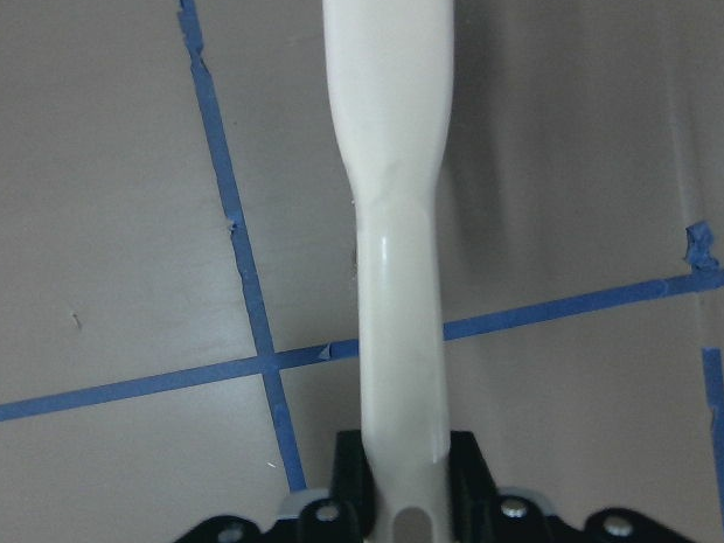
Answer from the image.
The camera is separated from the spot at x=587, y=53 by 276 millimeters.
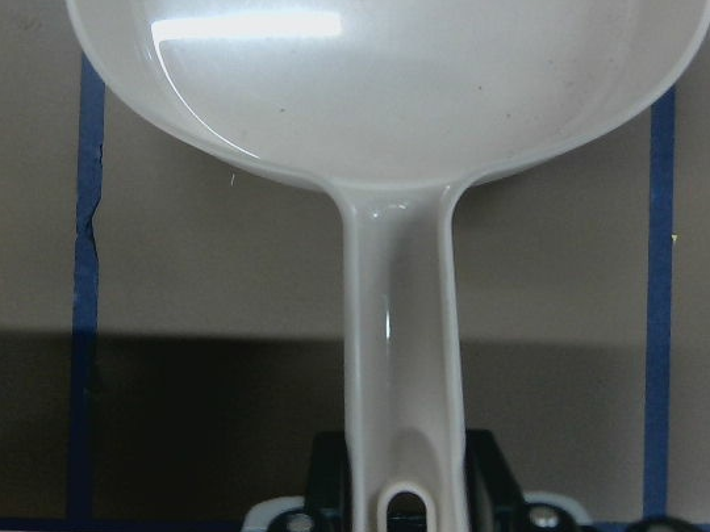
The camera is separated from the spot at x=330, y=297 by 253 millimeters.
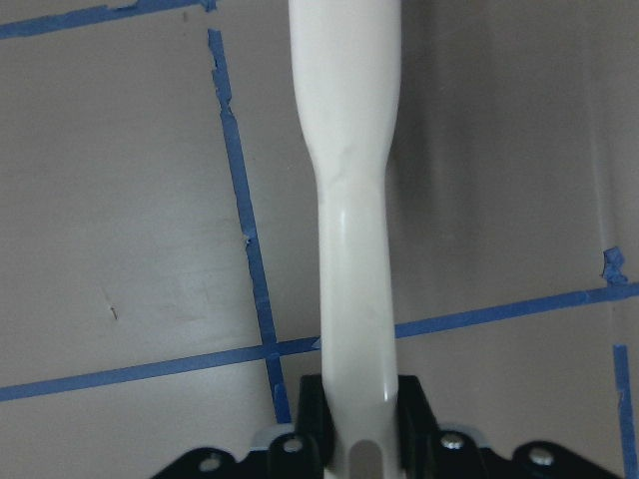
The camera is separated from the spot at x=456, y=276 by 317 millimeters.
